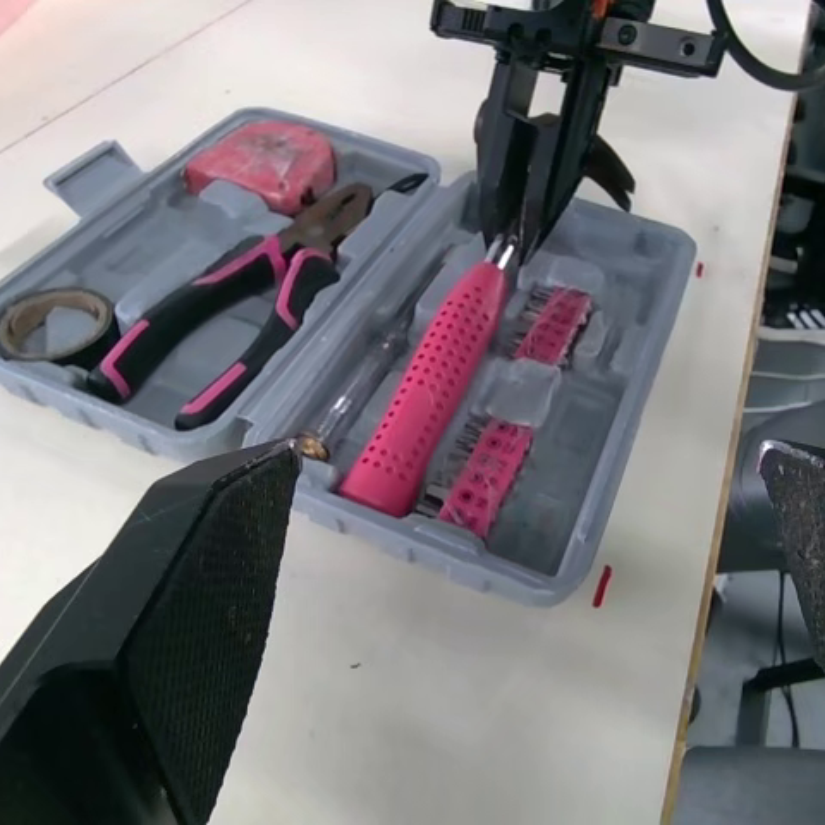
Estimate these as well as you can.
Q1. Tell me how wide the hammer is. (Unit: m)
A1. 0.023 m

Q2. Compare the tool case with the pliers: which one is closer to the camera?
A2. the tool case

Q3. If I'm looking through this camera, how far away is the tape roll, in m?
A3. 0.255 m

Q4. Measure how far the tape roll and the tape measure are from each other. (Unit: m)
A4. 0.136 m

